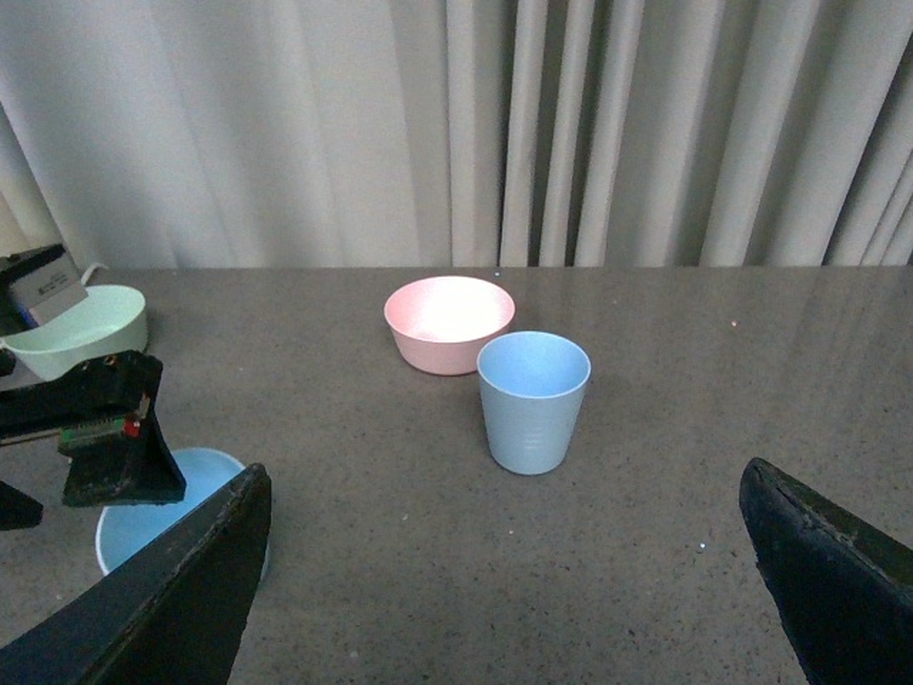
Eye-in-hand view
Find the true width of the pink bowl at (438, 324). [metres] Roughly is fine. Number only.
0.11
